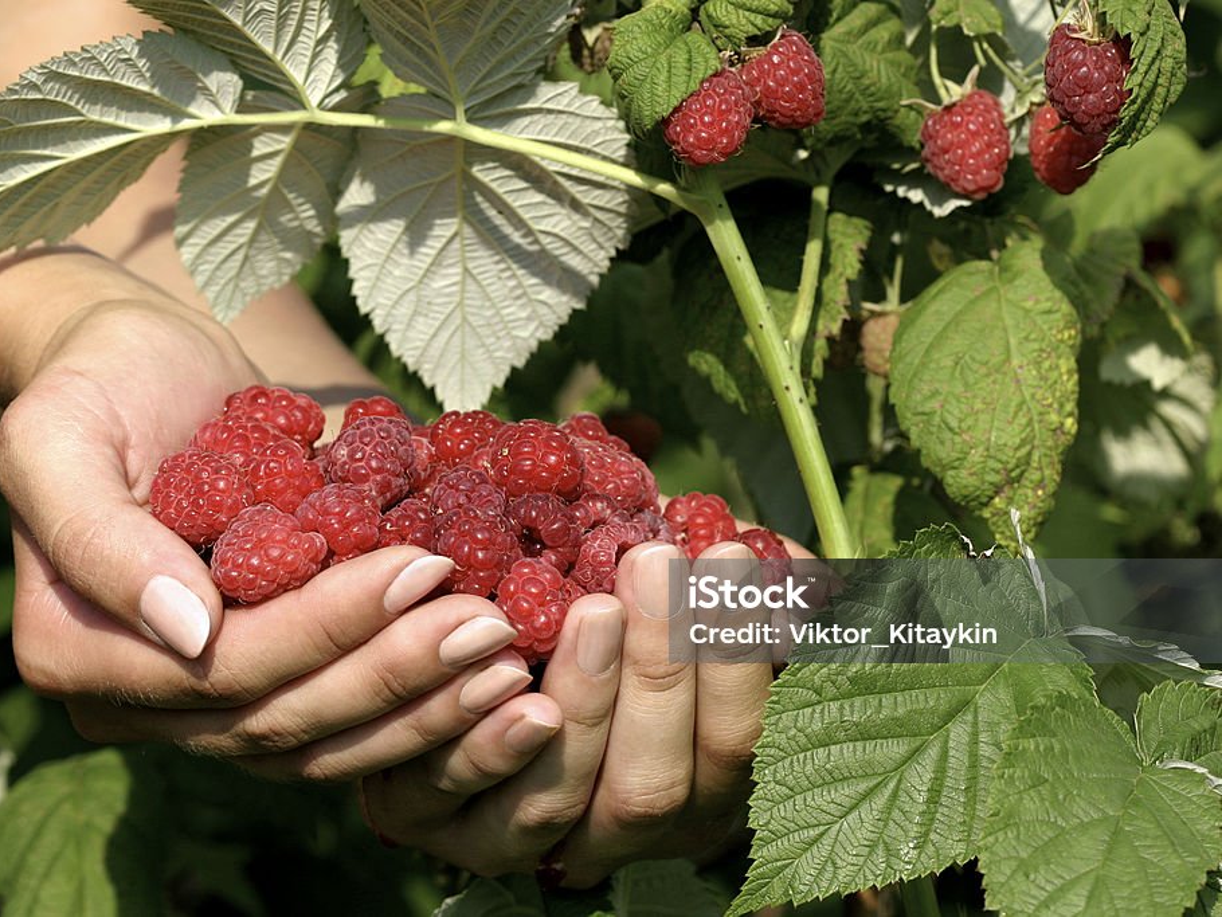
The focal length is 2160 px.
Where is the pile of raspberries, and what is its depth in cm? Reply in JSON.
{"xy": [430, 501], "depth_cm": 39.7}
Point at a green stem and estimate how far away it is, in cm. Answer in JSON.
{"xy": [775, 367], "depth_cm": 38.8}
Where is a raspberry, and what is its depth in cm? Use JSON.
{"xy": [265, 555], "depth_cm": 38.3}
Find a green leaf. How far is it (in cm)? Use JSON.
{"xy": [55, 151], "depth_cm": 40.6}
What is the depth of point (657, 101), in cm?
37.1
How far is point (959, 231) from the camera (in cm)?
43.2
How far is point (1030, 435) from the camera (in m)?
0.390
